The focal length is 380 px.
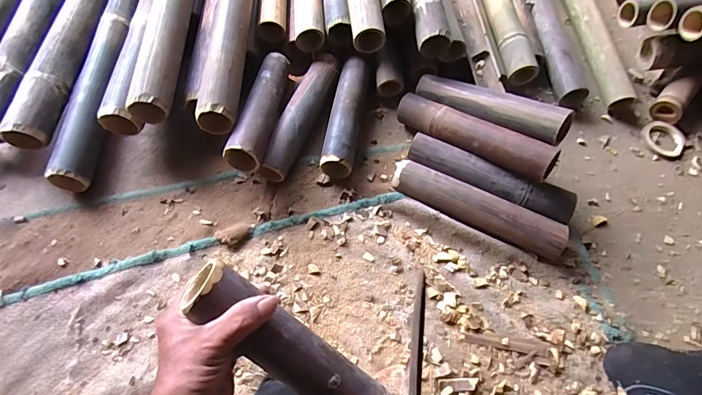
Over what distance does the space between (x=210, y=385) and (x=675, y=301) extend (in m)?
0.678

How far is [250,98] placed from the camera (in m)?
0.636

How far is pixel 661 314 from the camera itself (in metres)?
0.583

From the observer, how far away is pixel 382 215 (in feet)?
2.085

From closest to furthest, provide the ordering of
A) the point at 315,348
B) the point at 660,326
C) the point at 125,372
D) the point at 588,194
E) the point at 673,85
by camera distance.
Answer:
the point at 315,348 → the point at 125,372 → the point at 660,326 → the point at 588,194 → the point at 673,85

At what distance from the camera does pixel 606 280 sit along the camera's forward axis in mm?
600

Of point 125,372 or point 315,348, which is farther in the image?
point 125,372

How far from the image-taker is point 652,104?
0.742 metres

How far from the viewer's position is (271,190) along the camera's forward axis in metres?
0.651

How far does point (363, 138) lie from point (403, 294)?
0.286 m

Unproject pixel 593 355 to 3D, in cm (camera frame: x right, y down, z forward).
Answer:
(34.7, 22.7, 54.9)

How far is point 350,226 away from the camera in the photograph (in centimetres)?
62.5

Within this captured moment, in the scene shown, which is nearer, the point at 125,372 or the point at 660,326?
the point at 125,372

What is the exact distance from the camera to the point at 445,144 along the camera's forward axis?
645 mm

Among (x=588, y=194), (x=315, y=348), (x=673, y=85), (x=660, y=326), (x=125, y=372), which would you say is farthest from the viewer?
(x=673, y=85)

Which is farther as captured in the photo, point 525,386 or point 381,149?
point 381,149

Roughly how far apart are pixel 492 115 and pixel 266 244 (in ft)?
1.378

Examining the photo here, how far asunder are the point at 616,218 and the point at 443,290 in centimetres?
33.6

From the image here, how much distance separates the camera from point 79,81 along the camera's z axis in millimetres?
670

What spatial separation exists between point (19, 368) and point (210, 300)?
1.286 ft

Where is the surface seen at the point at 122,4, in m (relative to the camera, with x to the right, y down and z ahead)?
(-0.444, -0.376, 0.745)

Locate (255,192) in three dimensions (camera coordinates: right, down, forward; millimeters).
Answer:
(-163, -8, 649)

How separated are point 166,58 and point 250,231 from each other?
1.027ft
